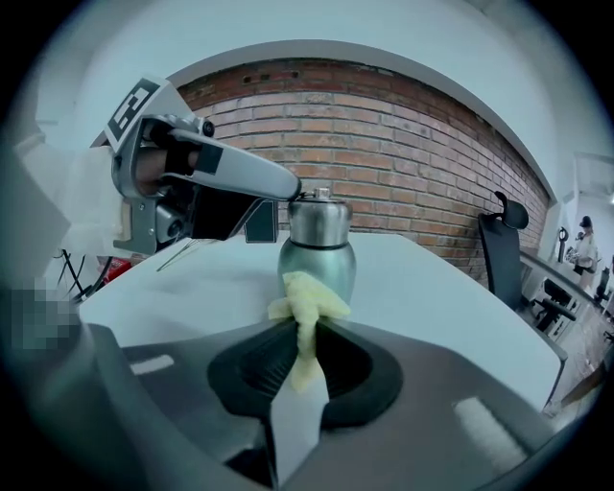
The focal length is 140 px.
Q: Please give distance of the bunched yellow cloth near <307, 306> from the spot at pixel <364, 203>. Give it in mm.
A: 540
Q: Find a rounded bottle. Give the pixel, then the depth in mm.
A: <321, 252>, 105 millimetres
